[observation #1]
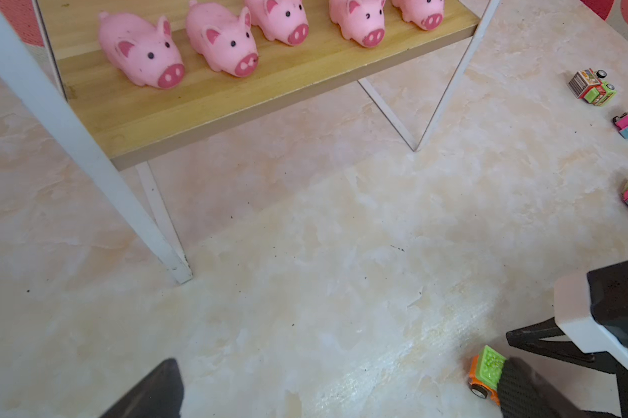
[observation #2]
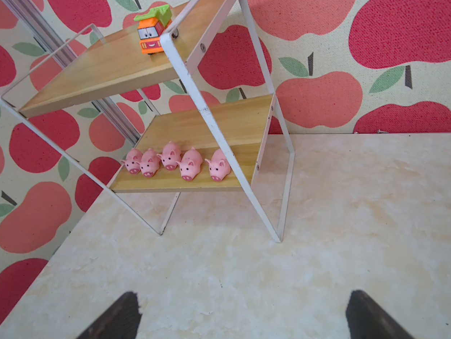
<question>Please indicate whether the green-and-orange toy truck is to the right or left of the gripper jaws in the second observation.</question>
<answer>Left.</answer>
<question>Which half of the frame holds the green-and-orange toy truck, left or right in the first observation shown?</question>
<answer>Right.</answer>
